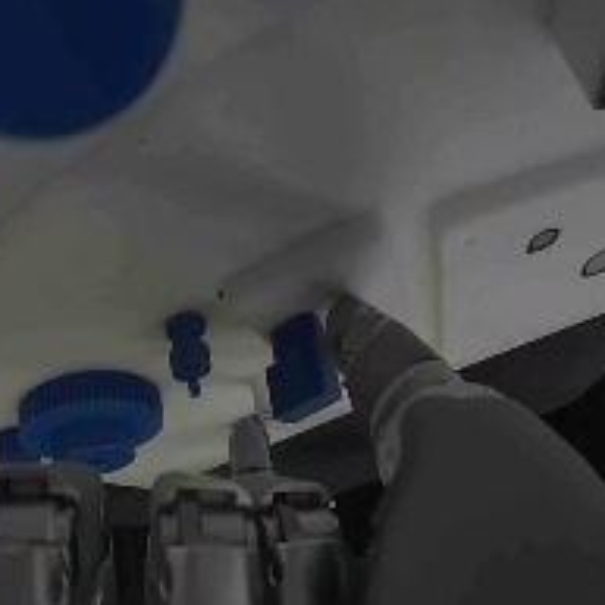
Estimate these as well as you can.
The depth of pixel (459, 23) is 79 millimetres.
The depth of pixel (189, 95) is 80 millimetres.
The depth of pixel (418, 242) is 140 millimetres.
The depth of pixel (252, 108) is 87 millimetres.
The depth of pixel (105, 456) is 160 millimetres.
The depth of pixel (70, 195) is 88 millimetres.
